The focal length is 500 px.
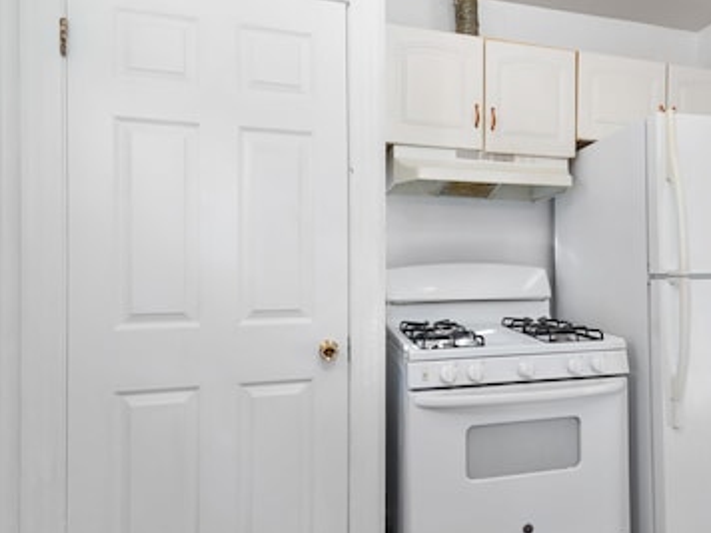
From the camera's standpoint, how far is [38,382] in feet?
5.29

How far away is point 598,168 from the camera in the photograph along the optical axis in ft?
6.28

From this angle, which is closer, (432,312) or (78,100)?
(78,100)

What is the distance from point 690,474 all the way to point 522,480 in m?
0.57

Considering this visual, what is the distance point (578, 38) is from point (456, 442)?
219 cm

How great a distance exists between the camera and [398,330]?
1.96 m

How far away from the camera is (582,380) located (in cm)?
159

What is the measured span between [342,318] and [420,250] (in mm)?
794

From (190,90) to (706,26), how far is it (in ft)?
8.77

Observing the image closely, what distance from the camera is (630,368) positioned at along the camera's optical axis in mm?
1666

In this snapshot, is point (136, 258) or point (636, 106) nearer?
point (136, 258)

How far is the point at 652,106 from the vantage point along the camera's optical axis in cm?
210

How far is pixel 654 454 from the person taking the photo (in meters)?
1.54

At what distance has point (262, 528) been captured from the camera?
168 cm

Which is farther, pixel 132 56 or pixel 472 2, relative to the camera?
pixel 472 2

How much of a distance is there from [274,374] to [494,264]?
1.17 metres

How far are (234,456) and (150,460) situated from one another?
0.23m

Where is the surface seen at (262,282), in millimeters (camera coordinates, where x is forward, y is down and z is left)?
(1694, 53, 269)

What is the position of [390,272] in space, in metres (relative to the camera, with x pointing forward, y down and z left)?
(2.22, 0.03, -0.18)

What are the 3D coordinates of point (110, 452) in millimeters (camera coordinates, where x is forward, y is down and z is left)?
(1644, 548, 684)

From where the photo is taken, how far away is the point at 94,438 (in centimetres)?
164
